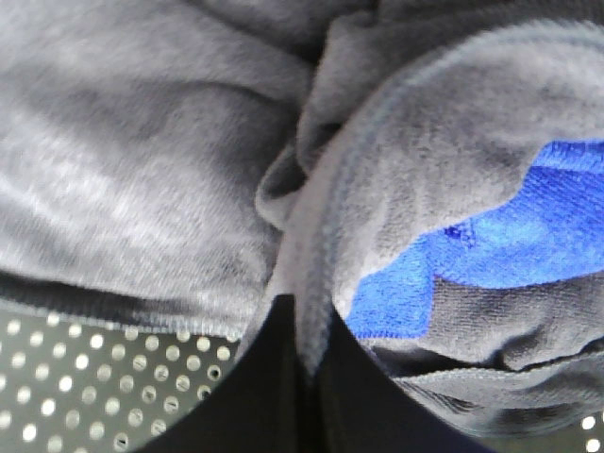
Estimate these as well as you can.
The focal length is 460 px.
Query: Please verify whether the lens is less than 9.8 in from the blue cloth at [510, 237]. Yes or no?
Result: Yes.
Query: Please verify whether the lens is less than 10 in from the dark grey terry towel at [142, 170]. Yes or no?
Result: Yes.
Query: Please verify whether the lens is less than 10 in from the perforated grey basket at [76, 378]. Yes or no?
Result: Yes.
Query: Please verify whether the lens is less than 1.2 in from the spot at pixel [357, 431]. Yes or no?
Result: No.
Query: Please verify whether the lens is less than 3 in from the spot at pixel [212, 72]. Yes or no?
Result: No.
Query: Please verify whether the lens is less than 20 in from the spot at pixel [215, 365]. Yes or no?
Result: Yes.
